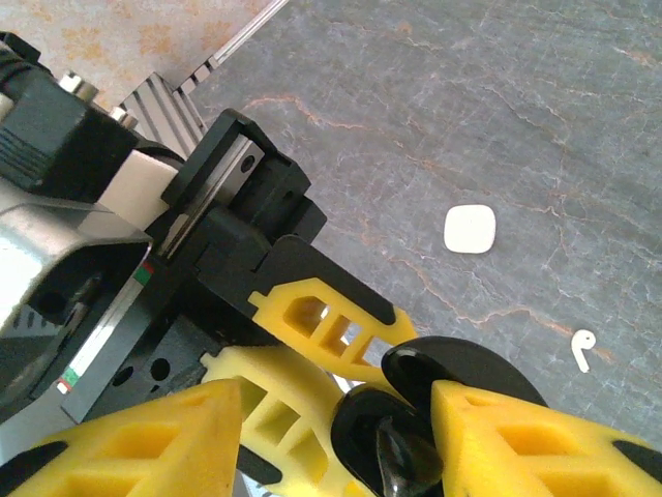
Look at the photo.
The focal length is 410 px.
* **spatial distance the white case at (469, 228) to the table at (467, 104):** 5.6 inches
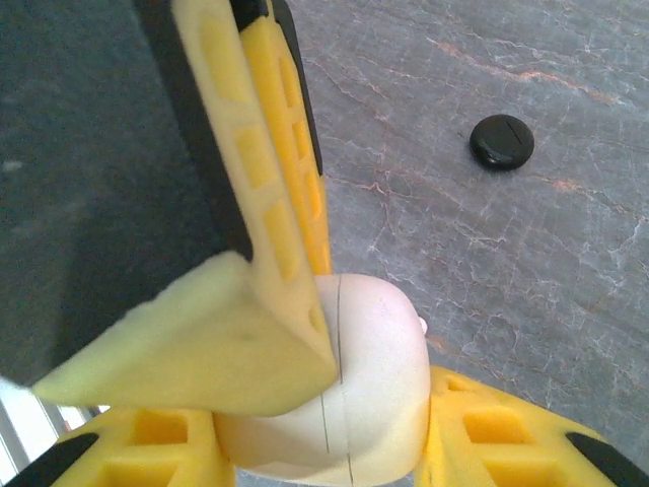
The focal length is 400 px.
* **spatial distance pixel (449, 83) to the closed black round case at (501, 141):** 3.2 inches
